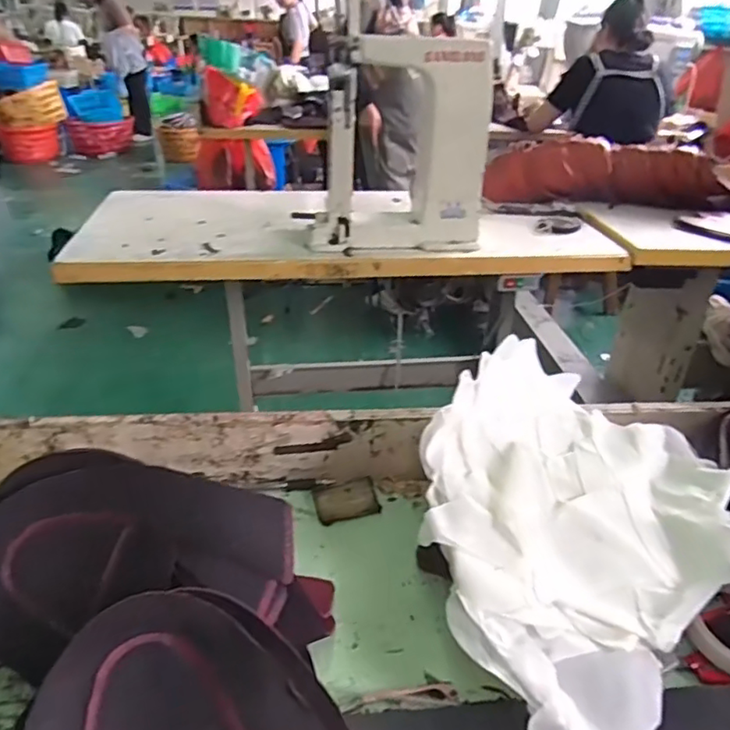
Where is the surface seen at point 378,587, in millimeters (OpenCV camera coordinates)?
(12, 194, 513)

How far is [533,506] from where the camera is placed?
1.589 feet

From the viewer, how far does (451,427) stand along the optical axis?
0.532m

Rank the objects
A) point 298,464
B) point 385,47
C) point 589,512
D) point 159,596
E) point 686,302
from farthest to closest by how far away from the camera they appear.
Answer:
point 686,302
point 385,47
point 298,464
point 589,512
point 159,596

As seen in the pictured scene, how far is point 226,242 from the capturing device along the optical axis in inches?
51.97

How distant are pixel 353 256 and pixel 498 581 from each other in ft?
2.983

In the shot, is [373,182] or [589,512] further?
[373,182]

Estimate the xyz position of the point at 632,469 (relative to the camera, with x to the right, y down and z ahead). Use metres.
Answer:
(0.238, 0.093, 0.525)

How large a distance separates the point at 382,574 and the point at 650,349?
4.979 ft

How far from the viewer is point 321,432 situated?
1.935 feet

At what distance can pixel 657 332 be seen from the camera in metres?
1.708

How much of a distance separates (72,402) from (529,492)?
2209 mm

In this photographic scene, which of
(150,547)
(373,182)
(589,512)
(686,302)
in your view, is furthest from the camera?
(373,182)

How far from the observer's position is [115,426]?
1.885 ft

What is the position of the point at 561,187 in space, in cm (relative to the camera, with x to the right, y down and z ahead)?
(55.1, -49.8, 165.6)

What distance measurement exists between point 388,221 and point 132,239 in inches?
22.40

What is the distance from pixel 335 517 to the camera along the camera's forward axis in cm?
57.2

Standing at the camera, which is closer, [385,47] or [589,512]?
[589,512]

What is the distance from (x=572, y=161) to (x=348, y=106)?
2.471 feet

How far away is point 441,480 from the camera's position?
20.31 inches

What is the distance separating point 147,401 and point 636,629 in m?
2.054

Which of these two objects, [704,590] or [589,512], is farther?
[589,512]

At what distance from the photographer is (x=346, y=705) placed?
0.423 m
